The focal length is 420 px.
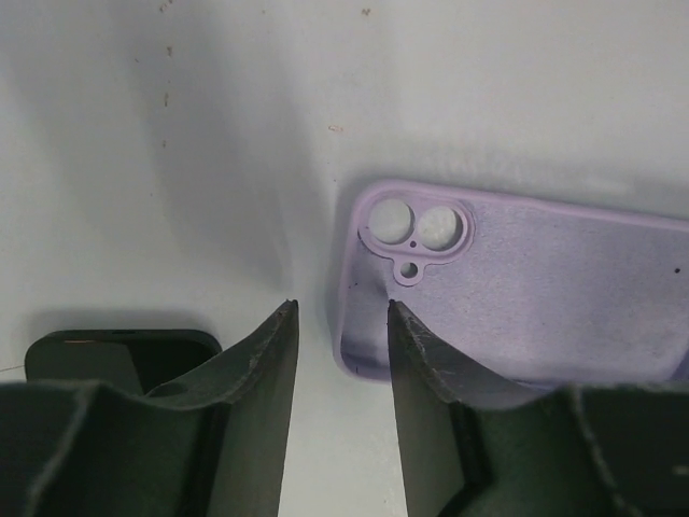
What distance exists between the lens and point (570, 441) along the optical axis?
36mm

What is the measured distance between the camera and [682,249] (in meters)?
0.157

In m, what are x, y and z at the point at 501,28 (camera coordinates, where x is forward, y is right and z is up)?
(0.136, 0.052, 0.075)

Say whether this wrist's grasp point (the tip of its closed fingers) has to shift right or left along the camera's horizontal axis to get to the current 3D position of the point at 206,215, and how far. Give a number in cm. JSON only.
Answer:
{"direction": "left", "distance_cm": 4.7}

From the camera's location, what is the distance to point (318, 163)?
14.5cm

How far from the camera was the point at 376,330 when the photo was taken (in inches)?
6.31

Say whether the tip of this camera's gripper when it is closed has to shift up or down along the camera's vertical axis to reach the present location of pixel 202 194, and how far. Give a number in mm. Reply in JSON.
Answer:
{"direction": "up", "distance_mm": 39}

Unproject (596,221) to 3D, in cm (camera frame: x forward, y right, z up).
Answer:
(15.3, 9.3, 1.3)

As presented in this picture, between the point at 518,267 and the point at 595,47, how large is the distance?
79 mm

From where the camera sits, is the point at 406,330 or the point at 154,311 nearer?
the point at 406,330

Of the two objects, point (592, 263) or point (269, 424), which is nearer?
point (269, 424)

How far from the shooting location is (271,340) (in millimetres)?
104

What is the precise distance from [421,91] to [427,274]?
0.210ft

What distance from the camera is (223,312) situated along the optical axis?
15.7cm

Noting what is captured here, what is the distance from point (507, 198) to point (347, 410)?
0.339 feet

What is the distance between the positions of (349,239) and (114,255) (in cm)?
8.5

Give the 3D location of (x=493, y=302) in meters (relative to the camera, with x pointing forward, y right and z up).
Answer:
(0.159, 0.057, -0.017)

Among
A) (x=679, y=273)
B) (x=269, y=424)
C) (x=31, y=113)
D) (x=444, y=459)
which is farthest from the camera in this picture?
(x=679, y=273)

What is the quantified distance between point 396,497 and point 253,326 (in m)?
0.100

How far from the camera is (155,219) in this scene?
0.482 feet

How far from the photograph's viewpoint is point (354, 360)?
6.43 inches

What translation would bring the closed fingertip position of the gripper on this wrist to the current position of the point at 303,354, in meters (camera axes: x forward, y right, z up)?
(0.013, -0.015, -0.021)

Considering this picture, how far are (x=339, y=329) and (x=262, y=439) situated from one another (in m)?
0.075

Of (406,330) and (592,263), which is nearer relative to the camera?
(406,330)

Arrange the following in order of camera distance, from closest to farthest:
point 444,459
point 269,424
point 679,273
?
point 444,459 → point 269,424 → point 679,273

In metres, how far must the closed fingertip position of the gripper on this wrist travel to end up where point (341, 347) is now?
0.021

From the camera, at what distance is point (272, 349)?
0.325 feet
